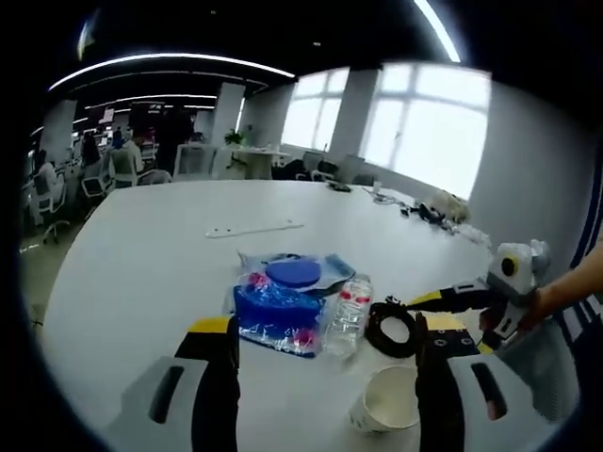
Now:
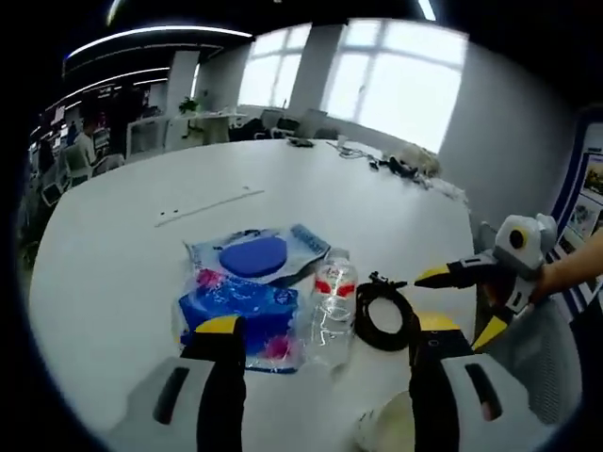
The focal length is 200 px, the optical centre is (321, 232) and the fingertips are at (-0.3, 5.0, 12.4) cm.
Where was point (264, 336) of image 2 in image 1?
[294, 326]
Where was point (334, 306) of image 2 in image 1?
[351, 310]
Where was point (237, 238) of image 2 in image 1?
[281, 258]
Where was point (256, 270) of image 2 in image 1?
[295, 282]
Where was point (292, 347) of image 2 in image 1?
[314, 338]
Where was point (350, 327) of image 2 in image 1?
[363, 328]
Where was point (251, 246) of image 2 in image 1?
[291, 265]
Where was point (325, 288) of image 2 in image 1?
[347, 296]
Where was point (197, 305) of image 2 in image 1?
[247, 296]
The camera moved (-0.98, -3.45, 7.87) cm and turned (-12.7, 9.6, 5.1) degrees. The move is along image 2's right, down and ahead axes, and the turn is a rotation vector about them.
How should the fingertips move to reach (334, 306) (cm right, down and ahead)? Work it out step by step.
In image 1: (351, 310)
Lens distortion: small
Without the rotation = (351, 310) rotated by (12.7, -9.6, -5.1) degrees = (321, 260)
Parallax in y = 260 - 306 = -46 px
Pixels from centre = 260 - 232 = 28 px
Depth = (focal length · move down - pixels from centre · move ahead) / parallax = (200 · (-3.45) - 28 · 7.87) / (-46) = (-690 - 220.36) / (-46) = -910.36 / (-46) = 19.8 cm
Right of the camera ≈ 1.3 cm
Down from the camera ≈ 7.7 cm
Offset = (right, down, depth) - fingertips = (1.3, 7.7, 19.8) - (-0.3, 5.0, 12.4) = (1.6, 2.7, 7.4) cm
Would closing now pinch that exact spot? no
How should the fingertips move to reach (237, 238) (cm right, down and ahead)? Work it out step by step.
In image 1: (281, 258)
Lens distortion: small
Without the rotation = (281, 258) rotated by (12.7, -9.6, -5.1) degrees = (245, 219)
Parallax in y = 219 - 238 = -19 px
Pixels from centre = 219 - 232 = -13 px
Depth = (focal length · move down - pixels from centre · move ahead) / parallax = (200 · (-3.45) - (-13) · 7.87) / (-19) = (-690 - (-102.31)) / (-19) = -587.69 / (-19) = 30.9 cm
Right of the camera ≈ -13.8 cm
Down from the camera ≈ 1.1 cm
Offset = (right, down, depth) - fingertips = (-13.8, 1.1, 30.9) - (-0.3, 5.0, 12.4) = (-13.5, -3.9, 18.5) cm
Would closing now pinch that exact spot? no
